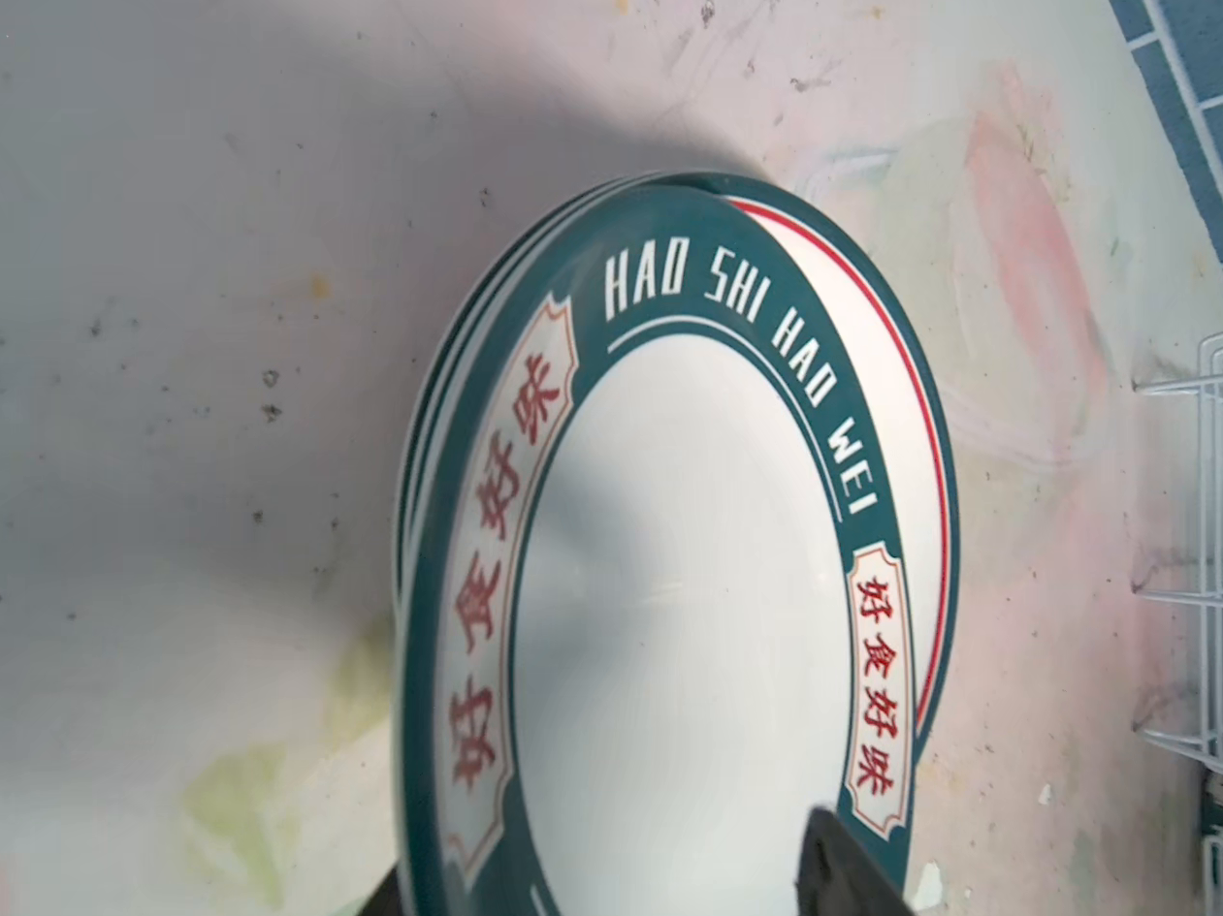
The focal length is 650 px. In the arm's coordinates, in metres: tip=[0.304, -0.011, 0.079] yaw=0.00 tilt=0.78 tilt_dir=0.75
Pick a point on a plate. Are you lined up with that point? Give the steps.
Plate: pixel (660, 655)
Going straight down, the gripper lands at: (517, 767)
Gap right in the image: about 0.043 m
Gap up in the image: about 0.011 m
Image right, in the arm's axes = (cos(yaw), sin(yaw)) = (cos(0.00), sin(0.00)) = (1.000, 0.000)
Image up, in the arm's axes = (-sin(yaw), cos(yaw)) = (0.000, 1.000)
Move = gap right * image right + gap up * image up = 0.043 * (1.000, 0.000) + 0.011 * (0.000, 1.000) = (0.043, 0.011) m
New position = tip + move = (0.304, -0.011) + (0.043, 0.011) = (0.347, 0.000) m
Distance to move = sqrt(0.043^2 + 0.011^2) = 0.044 m
Lined up (within 0.02 m)? 0.044 >= 0.02, so no
